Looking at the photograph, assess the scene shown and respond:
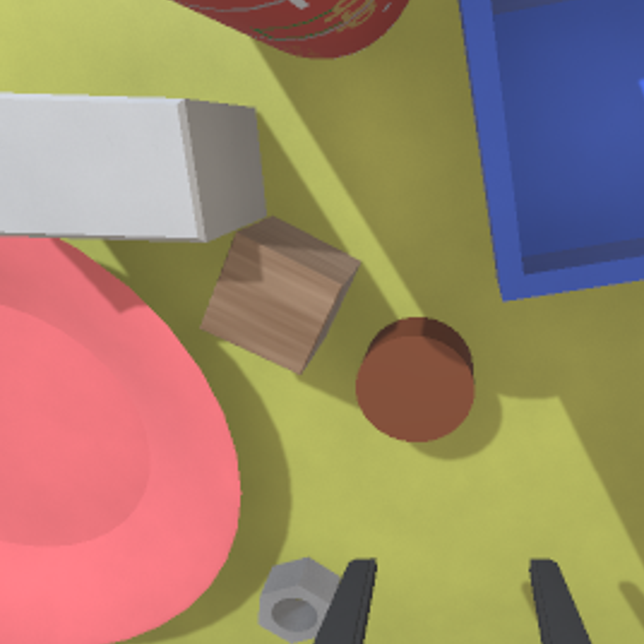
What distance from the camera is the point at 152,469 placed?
0.810ft

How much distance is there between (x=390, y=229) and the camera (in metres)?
0.191

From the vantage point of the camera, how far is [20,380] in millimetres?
246

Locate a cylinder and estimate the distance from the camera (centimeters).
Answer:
(416, 380), 18.5 centimeters

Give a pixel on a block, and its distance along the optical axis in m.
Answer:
(279, 291), 0.172 m

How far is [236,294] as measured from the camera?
0.576 ft

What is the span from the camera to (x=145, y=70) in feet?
0.642

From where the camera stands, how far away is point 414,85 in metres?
0.173

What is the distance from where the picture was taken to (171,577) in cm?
25.0

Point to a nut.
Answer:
[296,613]
